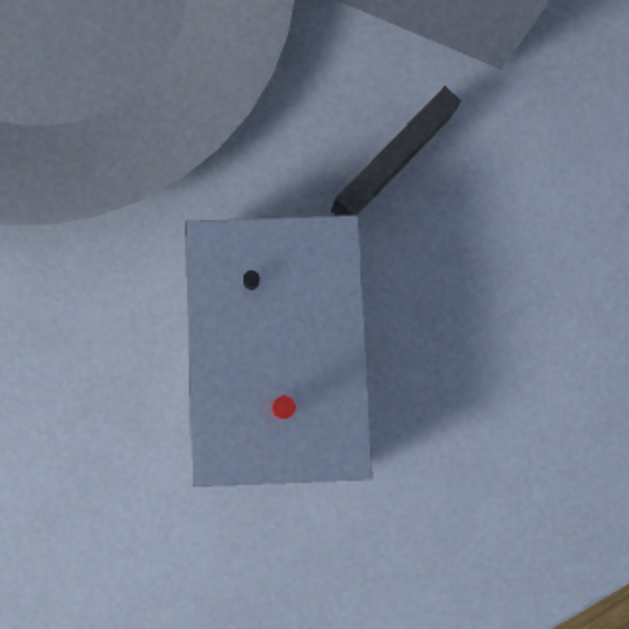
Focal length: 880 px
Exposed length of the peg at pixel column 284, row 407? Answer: 1.0 in
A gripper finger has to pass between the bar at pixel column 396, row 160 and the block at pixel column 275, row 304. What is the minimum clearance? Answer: 0.2 in
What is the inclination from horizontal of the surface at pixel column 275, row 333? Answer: 0 deg
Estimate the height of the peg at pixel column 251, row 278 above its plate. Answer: 0.3 in
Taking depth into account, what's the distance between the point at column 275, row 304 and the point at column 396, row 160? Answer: 3.0 in
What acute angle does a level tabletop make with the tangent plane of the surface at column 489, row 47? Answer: 90 deg
